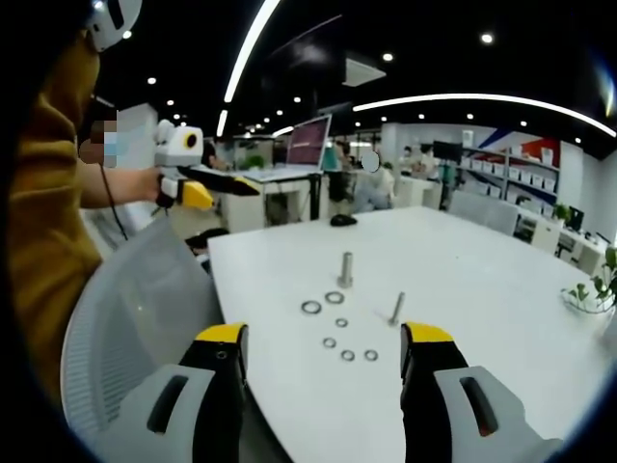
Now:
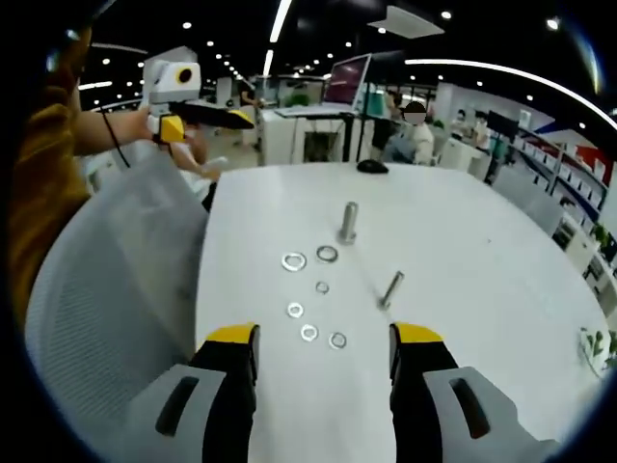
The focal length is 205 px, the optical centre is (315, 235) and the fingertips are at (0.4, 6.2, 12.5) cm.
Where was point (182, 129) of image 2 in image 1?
[209, 195]
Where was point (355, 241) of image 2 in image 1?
[353, 283]
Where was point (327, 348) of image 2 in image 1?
[363, 363]
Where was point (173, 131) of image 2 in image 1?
[198, 197]
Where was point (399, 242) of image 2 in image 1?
[389, 276]
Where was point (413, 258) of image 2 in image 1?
[403, 286]
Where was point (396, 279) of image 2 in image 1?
[400, 299]
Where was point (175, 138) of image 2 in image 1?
[200, 203]
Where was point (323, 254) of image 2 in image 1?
[332, 298]
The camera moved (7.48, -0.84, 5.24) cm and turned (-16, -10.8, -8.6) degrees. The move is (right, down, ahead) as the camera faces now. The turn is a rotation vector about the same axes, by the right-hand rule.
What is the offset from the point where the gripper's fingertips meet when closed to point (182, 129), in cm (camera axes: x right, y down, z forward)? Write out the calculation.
In image 1: (209, 195)
Lens distortion: too large to triangulate
Estimated depth: about 17.6 cm
Right of the camera: about -15.3 cm
Down from the camera: about -12.3 cm
From the fingertips = (right, down, depth) - fingertips = (-15.3, -12.3, 17.6) - (0.4, 6.2, 12.5) = (-15.7, -18.5, 5.1) cm
Between the fingers? no
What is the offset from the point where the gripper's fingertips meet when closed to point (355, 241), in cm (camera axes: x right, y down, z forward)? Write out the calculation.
In image 1: (353, 283)
Lens distortion: small
Corrected for the turn = (353, 283) rotated by (16, 10.8, 8.6) degrees = (390, 234)
Shift in x = 390 - 355 = 35 px
Pixels from centre = 390 - 315 = 75 px
Depth = (focal length * move right - pixels from centre * move ahead) / shift = (205 * 7.48 - 75 * 5.24) / 35 = (1533.4 - 393) / 35 = 1140.4 / 35 = 32.6 cm
Right of the camera = (x - centre x) * depth / focal length = (355 - 315) * 32.6 / 205 = 6.4 cm
Down from the camera = (y - centre y) * depth / focal length = (241 - 235) * 32.6 / 205 = 1.0 cm
From the fingertips = (right, down, depth) - fingertips = (6.4, 1.0, 32.6) - (0.4, 6.2, 12.5) = (6.0, -5.2, 20.1) cm
Between the fingers? no
